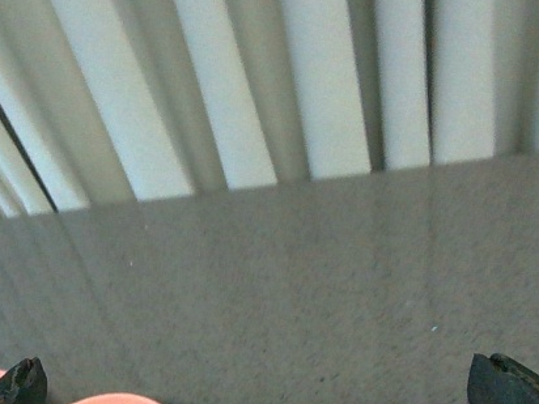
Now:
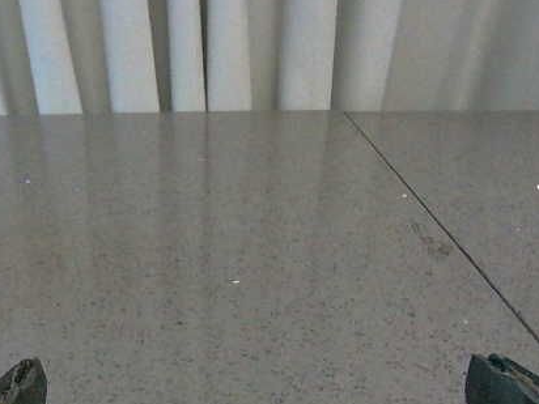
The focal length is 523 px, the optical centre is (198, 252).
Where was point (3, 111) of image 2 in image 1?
[189, 190]
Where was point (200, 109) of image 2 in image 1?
[424, 163]
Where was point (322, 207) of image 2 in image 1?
out of view
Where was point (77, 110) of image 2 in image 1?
[271, 181]
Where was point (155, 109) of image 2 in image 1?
[364, 169]
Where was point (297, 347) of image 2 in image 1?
out of view
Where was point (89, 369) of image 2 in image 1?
out of view
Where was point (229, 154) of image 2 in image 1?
[493, 273]
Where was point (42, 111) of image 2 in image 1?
[232, 186]
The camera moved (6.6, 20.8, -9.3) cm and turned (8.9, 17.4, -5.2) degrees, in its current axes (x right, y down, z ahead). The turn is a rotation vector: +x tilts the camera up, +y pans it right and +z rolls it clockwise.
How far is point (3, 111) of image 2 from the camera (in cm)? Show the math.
In image 1: (189, 190)
Lens distortion: small
With the camera's turn undone = (189, 190) rotated by (-8.9, -17.4, 5.2) degrees = (27, 263)
Shift in y = 263 − 111 = 152 px
Pixels from centre = 263 − 252 = 11 px
Depth = (focal length × move down − pixels from centre × move ahead) / shift = (523 × 20.8 − 11 × (-9.3)) / 152 = (10878.4 − (-102.3)) / 152 = 10980.7 / 152 = 72.2 cm
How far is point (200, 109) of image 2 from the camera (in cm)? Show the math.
In image 1: (424, 163)
Lens distortion: small
With the camera's turn undone = (424, 163) rotated by (-8.9, -17.4, 5.2) degrees = (254, 261)
Shift in y = 261 − 109 = 152 px
Pixels from centre = 261 − 252 = 9 px
Depth = (focal length × move down − pixels from centre × move ahead) / shift = (523 × 20.8 − 9 × (-9.3)) / 152 = (10878.4 − (-83.7)) / 152 = 10962.1 / 152 = 72.1 cm
